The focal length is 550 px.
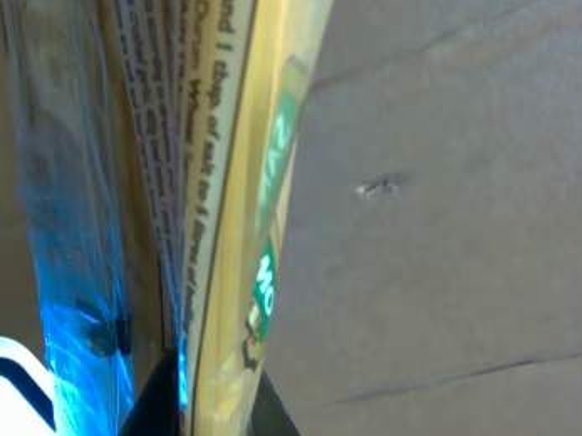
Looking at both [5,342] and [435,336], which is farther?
[435,336]

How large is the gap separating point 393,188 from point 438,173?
17mm

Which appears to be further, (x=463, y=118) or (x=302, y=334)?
(x=302, y=334)

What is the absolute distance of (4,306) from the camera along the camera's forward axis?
27.4 cm

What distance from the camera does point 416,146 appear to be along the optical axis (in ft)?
0.685

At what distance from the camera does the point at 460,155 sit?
0.682 ft

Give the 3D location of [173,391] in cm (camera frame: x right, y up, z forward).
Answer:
(-1.8, -2.6, 8.0)

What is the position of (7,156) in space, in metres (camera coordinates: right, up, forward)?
(-0.131, 0.028, 0.234)

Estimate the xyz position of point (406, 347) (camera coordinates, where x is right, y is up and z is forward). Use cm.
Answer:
(4.9, -5.6, 25.0)

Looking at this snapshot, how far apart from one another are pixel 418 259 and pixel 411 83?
7.2 cm

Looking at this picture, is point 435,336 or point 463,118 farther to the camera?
point 435,336

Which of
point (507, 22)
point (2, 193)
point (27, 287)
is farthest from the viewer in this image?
point (27, 287)

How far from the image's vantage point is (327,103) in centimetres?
20.5

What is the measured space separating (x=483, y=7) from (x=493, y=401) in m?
0.167

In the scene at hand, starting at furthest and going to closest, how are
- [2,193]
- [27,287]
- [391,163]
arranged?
[27,287] → [2,193] → [391,163]

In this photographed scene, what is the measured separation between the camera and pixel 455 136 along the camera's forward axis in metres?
0.205

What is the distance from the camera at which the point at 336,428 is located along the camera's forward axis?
27.7 cm

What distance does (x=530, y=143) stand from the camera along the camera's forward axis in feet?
0.666

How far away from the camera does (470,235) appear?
222mm

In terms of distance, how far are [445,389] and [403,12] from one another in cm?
16.4

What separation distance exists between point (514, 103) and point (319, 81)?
0.218ft

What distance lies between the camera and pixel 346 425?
0.276 metres

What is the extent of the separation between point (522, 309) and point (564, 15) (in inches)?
4.42
